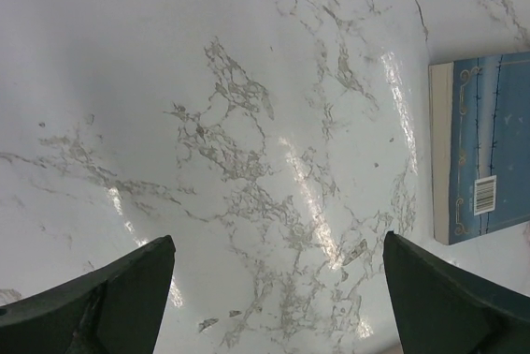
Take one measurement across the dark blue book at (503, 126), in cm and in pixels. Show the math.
Physical size: about 14.4 cm
Edges: (501, 54), (507, 226)
Size in the image = sqrt((507 - 501)^2 + (226 - 54)^2) = 172 px
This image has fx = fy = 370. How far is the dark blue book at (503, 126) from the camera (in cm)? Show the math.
Depth = focal length * physical size / size in the image = 370 * 14.4 / 172 = 31.0 cm
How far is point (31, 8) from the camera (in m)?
0.197
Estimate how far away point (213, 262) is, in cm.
26.0
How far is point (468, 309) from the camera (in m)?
0.080
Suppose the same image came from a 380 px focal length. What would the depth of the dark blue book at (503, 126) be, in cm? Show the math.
Depth = focal length * physical size / size in the image = 380 * 14.4 / 172 = 31.8 cm
